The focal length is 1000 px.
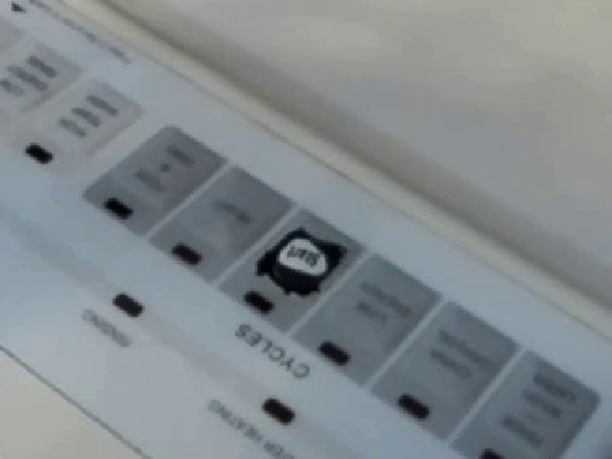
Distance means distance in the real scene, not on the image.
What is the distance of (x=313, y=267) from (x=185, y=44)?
0.245 feet

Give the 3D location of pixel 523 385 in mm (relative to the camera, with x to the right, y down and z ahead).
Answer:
(39, 28, 177)

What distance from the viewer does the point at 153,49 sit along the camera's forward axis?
23.9 cm

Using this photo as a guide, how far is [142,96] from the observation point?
0.749ft

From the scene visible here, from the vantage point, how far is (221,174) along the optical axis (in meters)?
0.213

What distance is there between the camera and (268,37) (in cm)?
25.0

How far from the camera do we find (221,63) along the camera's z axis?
0.241 metres

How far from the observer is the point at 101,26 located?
243 millimetres

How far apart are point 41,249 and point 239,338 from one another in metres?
0.044

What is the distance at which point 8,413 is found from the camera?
184mm

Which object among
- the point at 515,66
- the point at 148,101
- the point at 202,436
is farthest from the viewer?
the point at 515,66

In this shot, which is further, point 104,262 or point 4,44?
point 4,44

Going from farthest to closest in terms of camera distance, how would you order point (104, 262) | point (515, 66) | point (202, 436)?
point (515, 66), point (104, 262), point (202, 436)

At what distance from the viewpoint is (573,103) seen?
0.240 metres

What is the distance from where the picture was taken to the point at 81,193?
8.36 inches

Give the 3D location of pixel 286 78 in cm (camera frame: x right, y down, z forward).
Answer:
(-0.4, -3.4, 23.9)

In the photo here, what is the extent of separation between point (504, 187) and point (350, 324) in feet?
0.172

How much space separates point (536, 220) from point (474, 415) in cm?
5.3

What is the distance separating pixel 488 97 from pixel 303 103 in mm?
44

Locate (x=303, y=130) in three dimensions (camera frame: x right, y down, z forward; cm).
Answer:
(0.0, -2.1, 22.1)

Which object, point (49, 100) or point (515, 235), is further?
point (49, 100)

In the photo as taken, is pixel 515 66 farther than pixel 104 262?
Yes

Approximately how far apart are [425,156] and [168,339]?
0.071 m
